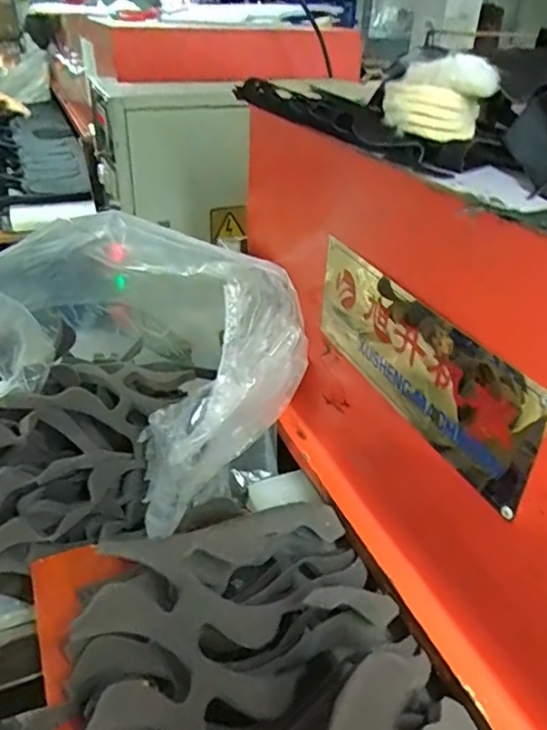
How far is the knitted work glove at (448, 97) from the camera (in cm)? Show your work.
Edge pixels: (384, 88), (499, 88)
Real size ≈ 9.3 cm
Size in the image = 499 − 384 = 115 px
Focal length ≈ 580 px
Distance = focal length × real size ÷ size in the image = 580 × 9.3 ÷ 115 = 46.9 cm
